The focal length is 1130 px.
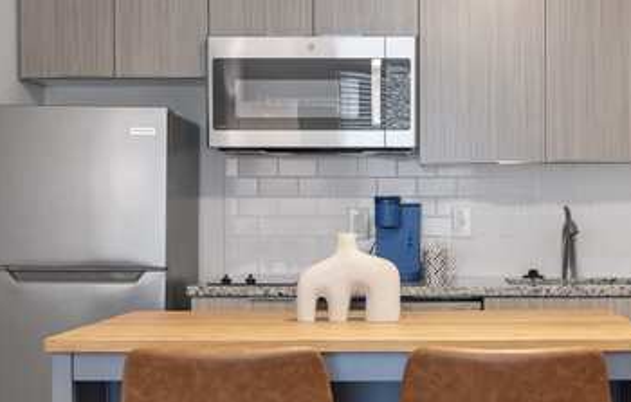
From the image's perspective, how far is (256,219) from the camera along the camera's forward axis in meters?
4.69

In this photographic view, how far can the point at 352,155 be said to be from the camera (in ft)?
15.2

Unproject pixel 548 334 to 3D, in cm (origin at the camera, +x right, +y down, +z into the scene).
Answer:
(52, 30, 250)

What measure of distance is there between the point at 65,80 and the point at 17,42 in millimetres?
234

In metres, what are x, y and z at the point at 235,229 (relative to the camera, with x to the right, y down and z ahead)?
(-0.33, 0.12, 4.70)

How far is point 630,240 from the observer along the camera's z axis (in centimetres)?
456

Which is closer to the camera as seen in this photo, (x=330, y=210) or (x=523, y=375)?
(x=523, y=375)

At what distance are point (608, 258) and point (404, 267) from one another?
873mm

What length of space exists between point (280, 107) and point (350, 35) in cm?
39

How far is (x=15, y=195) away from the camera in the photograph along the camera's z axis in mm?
3997

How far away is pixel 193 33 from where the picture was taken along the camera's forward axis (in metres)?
4.36

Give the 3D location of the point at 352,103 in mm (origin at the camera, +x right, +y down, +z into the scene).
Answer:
(140, -369, 4264)

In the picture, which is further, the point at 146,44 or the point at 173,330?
the point at 146,44

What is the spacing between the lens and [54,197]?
4.00m

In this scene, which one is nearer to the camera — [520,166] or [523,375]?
[523,375]

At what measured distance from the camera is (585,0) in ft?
14.0

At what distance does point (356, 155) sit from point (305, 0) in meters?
0.68

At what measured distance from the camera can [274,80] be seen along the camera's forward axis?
4.29 m

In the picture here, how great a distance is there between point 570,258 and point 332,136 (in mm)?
1091

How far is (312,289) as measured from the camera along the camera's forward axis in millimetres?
2810

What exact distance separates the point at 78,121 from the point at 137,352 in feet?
5.87
